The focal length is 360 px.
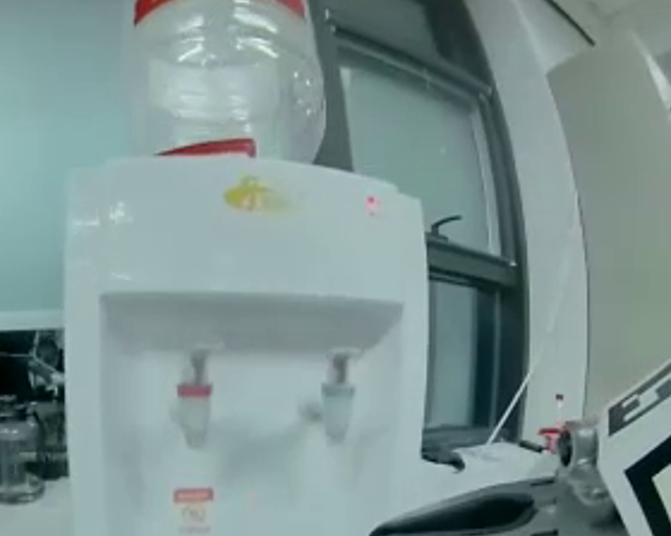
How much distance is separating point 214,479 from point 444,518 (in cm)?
17.3

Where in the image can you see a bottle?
(226, 27)

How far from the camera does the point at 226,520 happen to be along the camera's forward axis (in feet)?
0.787

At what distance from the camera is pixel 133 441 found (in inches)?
8.64

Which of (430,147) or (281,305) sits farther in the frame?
(430,147)

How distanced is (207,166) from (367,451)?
0.267m

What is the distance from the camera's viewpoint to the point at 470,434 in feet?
4.512

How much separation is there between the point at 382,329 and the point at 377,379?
0.043m

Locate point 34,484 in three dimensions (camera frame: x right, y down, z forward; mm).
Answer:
(-564, 401, 444)

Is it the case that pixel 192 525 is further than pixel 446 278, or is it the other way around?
pixel 446 278

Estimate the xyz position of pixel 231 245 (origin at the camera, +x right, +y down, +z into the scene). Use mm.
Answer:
(-71, -18, 258)

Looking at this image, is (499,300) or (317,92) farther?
(499,300)

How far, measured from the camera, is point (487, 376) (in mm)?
1583

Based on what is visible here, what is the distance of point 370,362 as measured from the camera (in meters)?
0.324

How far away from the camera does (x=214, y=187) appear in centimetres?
26.4

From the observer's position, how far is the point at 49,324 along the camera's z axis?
68.0 centimetres

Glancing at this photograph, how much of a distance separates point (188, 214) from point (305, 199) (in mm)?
90

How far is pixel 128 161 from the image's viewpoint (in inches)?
9.56
